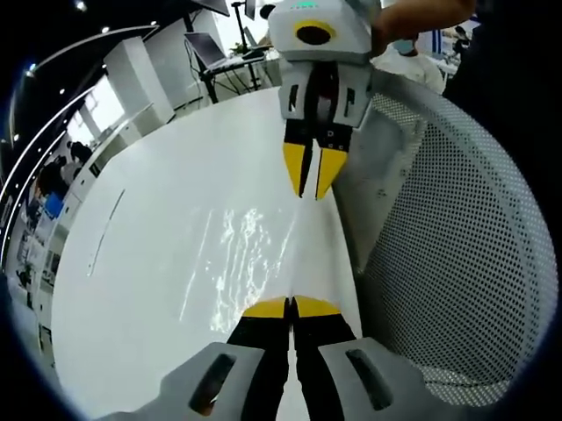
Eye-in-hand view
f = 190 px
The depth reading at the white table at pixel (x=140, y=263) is 0.245 metres.
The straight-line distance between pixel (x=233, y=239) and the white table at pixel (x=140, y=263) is 0.193 metres.
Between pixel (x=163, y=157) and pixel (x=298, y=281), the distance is 0.530 metres.
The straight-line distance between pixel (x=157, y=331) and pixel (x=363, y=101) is 0.355 metres.
